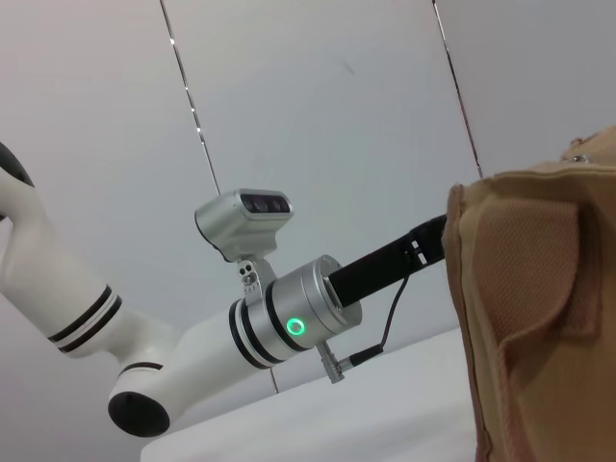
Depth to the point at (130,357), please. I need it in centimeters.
49.7 centimeters.

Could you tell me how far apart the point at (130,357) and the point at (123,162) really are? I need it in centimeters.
36.7 centimeters.

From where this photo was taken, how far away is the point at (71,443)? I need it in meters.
0.780 meters.

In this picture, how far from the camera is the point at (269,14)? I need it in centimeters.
84.0 centimeters.

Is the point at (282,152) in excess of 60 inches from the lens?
No.

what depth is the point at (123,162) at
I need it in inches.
31.0 inches.

